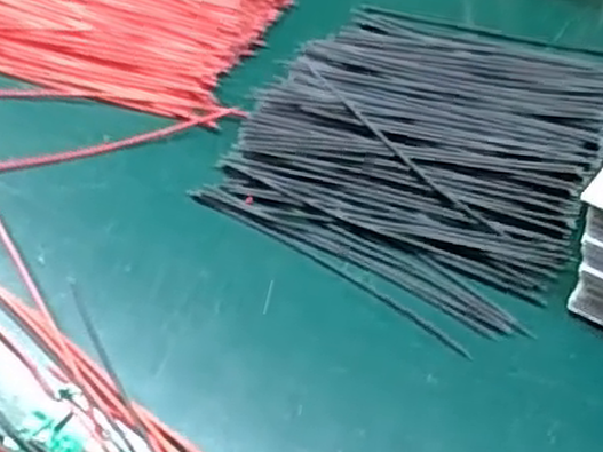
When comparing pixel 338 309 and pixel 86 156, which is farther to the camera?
pixel 86 156

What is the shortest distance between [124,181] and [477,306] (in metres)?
0.133

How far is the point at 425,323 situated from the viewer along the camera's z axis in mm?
270

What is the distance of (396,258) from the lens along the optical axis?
0.287m

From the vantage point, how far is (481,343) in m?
0.264

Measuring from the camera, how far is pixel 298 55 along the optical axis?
0.347 metres

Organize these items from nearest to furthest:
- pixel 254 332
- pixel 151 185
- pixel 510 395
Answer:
1. pixel 510 395
2. pixel 254 332
3. pixel 151 185

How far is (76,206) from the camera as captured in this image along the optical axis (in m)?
0.316

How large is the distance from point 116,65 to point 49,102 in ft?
0.097

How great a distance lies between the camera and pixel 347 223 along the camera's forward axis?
298mm

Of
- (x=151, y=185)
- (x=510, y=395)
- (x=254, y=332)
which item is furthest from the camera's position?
(x=151, y=185)

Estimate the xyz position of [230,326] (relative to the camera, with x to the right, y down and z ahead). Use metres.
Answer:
(-0.022, 0.031, 0.276)

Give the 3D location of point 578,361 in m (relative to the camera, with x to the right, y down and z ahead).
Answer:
(0.080, 0.039, 0.254)

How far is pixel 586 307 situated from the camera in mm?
261

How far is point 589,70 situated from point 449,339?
0.413ft

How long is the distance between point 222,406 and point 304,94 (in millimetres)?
124

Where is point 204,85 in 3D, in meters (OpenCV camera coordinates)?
(-0.037, -0.054, 0.349)

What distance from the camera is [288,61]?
34.4 centimetres

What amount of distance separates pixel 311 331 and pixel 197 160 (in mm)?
87

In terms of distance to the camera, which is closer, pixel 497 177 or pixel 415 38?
pixel 497 177

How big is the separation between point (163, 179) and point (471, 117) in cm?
11.1

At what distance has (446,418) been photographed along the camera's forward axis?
248mm
